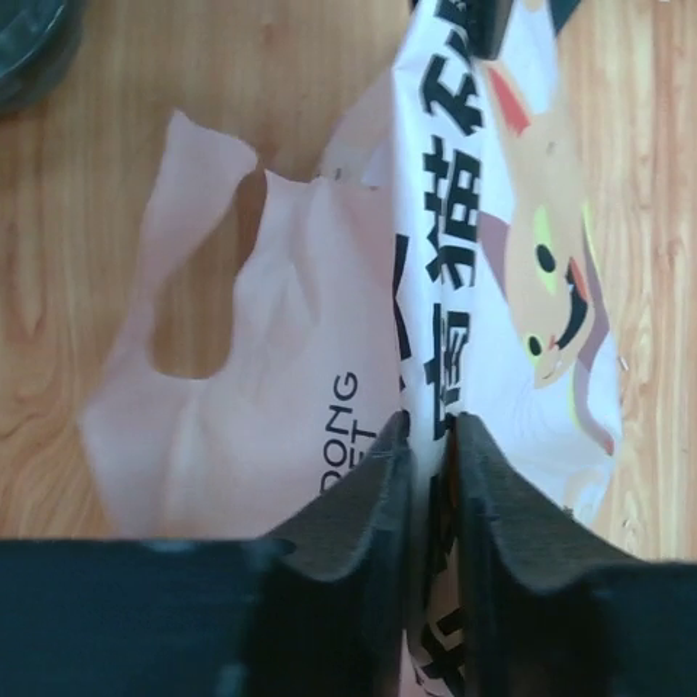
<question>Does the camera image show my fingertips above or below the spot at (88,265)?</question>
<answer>below</answer>
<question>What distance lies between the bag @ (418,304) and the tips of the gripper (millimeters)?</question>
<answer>45 millimeters</answer>
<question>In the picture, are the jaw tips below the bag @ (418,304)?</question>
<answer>yes</answer>
